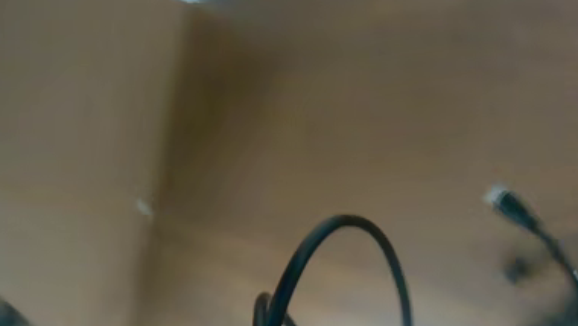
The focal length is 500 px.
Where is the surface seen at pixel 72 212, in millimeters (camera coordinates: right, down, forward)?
(-381, 87, 846)

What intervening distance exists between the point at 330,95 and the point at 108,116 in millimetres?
466

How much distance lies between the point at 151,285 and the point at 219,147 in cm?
30.3

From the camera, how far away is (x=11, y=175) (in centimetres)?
78.8

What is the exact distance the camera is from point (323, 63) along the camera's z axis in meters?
0.625

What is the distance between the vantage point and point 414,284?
46.4 centimetres

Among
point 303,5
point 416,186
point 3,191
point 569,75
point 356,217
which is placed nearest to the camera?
point 569,75

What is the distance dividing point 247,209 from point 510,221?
372 mm

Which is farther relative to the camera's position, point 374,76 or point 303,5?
point 303,5

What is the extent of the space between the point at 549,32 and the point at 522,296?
0.213m

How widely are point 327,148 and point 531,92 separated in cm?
23.5

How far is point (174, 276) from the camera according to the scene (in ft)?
2.694

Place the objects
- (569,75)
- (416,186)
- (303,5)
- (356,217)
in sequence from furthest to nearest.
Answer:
(303,5) → (356,217) → (416,186) → (569,75)

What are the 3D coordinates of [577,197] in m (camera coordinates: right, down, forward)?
(0.213, 0.026, 0.373)

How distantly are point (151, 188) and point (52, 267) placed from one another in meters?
0.225

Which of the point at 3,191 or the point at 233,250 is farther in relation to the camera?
the point at 3,191

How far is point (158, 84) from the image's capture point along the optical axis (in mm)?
937

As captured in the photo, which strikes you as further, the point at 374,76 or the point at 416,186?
the point at 374,76

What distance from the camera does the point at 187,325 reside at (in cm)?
75.9

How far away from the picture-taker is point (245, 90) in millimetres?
751

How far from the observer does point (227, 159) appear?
75.4 centimetres

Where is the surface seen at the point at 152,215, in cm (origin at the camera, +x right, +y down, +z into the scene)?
(-26.0, 10.0, 92.6)

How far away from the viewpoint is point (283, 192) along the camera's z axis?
638 mm
